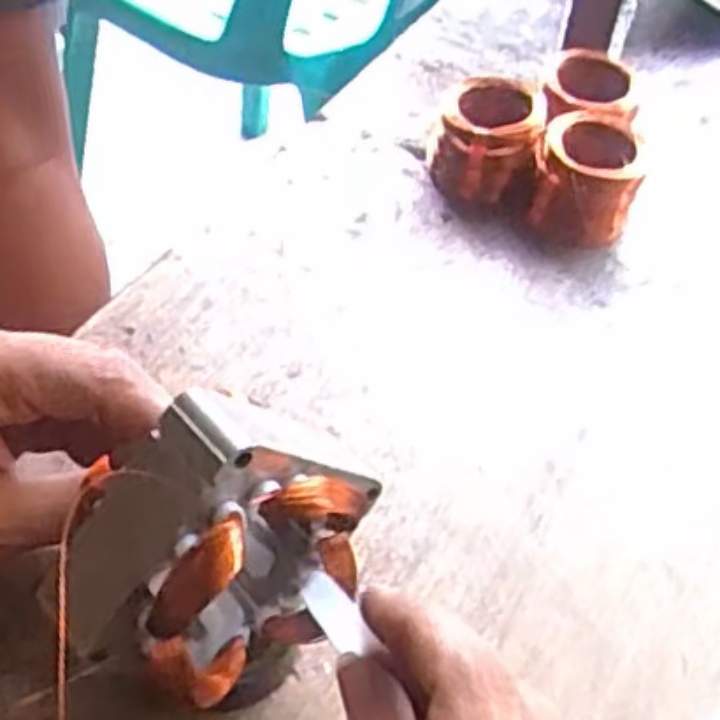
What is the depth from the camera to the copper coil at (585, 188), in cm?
49.7
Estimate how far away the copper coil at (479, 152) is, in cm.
51.1
